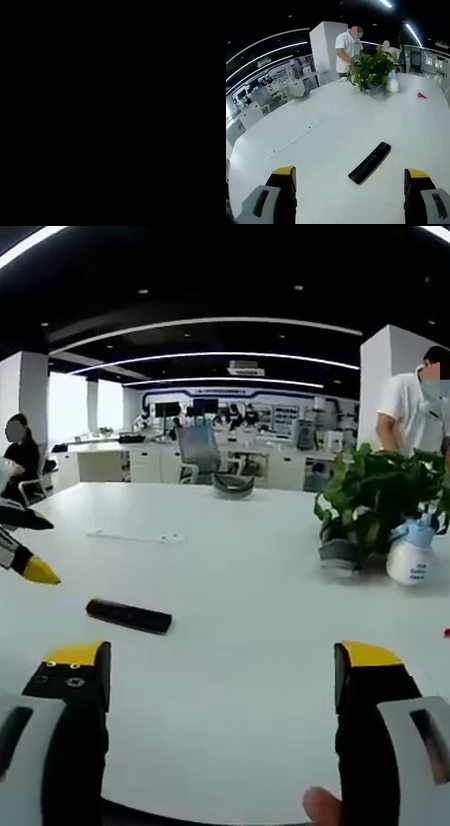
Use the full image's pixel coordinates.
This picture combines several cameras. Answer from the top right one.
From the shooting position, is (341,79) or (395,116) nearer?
(395,116)

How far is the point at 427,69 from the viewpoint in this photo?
133.17 inches

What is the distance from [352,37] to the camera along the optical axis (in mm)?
1100

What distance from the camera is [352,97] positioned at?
62.4 cm

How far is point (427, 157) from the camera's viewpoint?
173 mm

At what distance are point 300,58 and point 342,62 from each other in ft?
12.127

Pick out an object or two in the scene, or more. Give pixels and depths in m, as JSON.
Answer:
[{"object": "potted green plant", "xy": [371, 70], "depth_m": 0.549}, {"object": "round white table", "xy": [336, 130], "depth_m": 0.377}, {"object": "long black remote control", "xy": [370, 162], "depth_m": 0.221}, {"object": "power strip", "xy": [292, 138], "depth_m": 0.390}, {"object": "white spray bottle", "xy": [393, 83], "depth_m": 0.555}]

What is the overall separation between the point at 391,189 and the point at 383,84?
0.535 m

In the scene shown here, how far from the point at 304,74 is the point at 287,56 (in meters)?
2.303

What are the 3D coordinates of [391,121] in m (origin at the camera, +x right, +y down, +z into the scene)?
(0.212, 0.037, 0.354)

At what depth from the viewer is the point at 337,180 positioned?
208 mm

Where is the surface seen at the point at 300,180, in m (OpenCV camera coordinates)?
(-0.116, 0.194, 0.220)

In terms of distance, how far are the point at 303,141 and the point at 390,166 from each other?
318 mm

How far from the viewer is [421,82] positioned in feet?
2.362

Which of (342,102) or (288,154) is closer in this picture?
(288,154)

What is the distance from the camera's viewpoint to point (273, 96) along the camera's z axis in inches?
70.02

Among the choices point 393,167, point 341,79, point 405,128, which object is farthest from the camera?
point 341,79

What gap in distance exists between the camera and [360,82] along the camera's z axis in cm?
61.1
